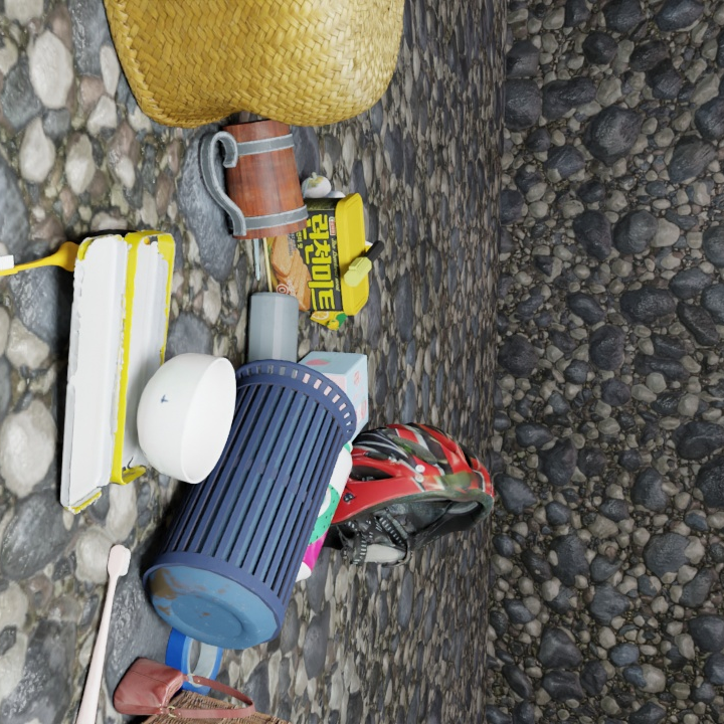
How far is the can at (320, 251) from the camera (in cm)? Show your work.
Opposite edges: (320, 198), (321, 324)
True size ≈ 14.5 cm
Size in pixels = sqrt((321 - 320)^2 + (324 - 198)^2) = 126 px
Focal length ≈ 920 px
Depth = focal length * true size / size in pixels = 920 * 14.5 / 126 = 105.9 cm
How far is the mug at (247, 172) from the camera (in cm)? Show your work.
Opposite edges: (240, 123), (263, 238)
True size ≈ 11.7 cm
Size in pixels = sqrt((263 - 240)^2 + (238 - 123)^2) = 117 px
Depth = focal length * true size / size in pixels = 920 * 11.7 / 117 = 92.0 cm
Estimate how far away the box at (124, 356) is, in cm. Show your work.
Opposite edges: (110, 234), (89, 506)
True size ≈ 21.1 cm
Size in pixels = sqrt((110 - 89)^2 + (506 - 234)^2) = 273 px
Depth = focal length * true size / size in pixels = 920 * 21.1 / 273 = 71.1 cm
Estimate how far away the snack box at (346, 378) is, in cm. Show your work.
Opposite edges: (308, 353), (363, 429)
True size ≈ 11.7 cm
Size in pixels = sqrt((363 - 308)^2 + (429 - 353)^2) = 94 px
Depth = focal length * true size / size in pixels = 920 * 11.7 / 94 = 114.5 cm
